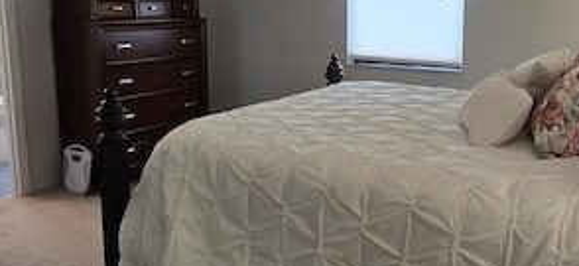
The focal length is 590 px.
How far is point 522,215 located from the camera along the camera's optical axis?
144 centimetres

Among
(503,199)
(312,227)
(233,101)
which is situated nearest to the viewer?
(503,199)

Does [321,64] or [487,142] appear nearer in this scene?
[487,142]

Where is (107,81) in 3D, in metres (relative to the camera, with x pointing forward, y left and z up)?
(3.83, 1.13, 0.33)

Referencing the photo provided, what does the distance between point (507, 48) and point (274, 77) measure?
1817 mm

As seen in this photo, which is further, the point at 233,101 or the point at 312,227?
the point at 233,101

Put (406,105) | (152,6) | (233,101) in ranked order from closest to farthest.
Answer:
(406,105) → (152,6) → (233,101)

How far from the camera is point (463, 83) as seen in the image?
12.4ft

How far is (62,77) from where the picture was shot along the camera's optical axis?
3983mm

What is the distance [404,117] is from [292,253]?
0.84 m

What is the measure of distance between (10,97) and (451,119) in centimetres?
278

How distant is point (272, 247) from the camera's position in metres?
1.84

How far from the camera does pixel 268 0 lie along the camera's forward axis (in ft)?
14.8

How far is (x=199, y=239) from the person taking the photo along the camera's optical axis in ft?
6.50

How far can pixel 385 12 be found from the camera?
4008 mm

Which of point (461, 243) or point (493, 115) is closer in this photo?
point (461, 243)

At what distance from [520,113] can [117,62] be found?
2.69 metres

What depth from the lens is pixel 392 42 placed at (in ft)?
13.3

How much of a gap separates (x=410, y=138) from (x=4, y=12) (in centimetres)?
279

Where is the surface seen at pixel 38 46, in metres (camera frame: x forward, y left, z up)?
(3.89, 1.57, 0.56)

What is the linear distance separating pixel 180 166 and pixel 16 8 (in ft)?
7.60

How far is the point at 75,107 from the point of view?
3953 millimetres

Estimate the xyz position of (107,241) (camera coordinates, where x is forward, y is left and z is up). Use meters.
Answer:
(2.29, 0.66, -0.39)
